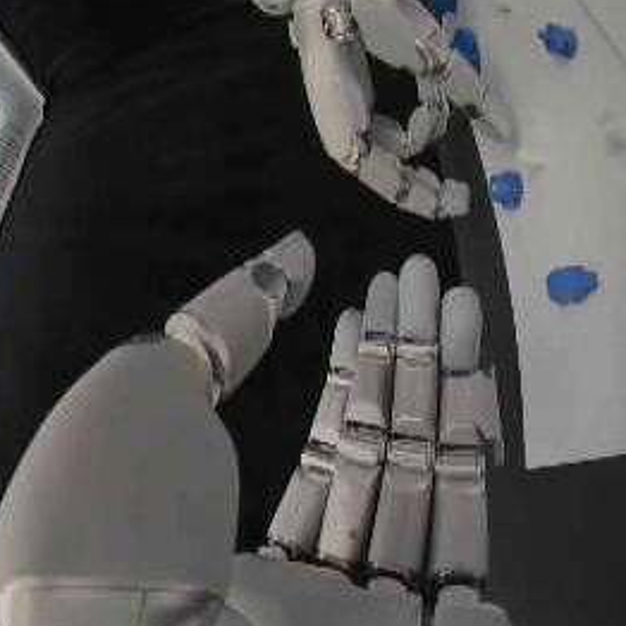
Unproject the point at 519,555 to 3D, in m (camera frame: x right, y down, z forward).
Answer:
(0.172, 0.143, 0.204)

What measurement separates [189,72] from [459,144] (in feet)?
3.623

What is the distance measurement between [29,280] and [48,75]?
1031 millimetres

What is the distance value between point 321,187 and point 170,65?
85.9 cm

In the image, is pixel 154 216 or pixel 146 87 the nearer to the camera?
pixel 154 216

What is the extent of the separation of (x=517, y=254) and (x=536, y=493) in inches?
5.62

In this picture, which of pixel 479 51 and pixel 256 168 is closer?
pixel 479 51

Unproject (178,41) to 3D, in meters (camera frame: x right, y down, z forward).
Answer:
(-0.531, -0.969, 1.180)

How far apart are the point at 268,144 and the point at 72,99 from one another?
1.217m

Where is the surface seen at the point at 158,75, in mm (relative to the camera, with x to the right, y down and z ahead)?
(-582, -801, 1119)

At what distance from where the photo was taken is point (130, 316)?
0.784m

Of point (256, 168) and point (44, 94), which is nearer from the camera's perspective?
point (256, 168)

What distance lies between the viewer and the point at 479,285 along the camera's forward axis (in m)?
0.339

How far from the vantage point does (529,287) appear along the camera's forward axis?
0.722 feet

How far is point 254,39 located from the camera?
108.2 cm

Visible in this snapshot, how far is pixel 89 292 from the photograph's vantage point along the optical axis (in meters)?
0.831

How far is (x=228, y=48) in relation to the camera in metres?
1.090

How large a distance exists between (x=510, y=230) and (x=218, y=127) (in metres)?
0.929

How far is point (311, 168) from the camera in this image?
0.841 meters

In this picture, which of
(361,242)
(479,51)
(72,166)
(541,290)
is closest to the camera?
(541,290)

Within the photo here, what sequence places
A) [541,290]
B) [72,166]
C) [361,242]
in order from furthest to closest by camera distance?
[72,166] → [361,242] → [541,290]

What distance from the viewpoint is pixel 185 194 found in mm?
884

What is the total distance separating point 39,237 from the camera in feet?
3.153
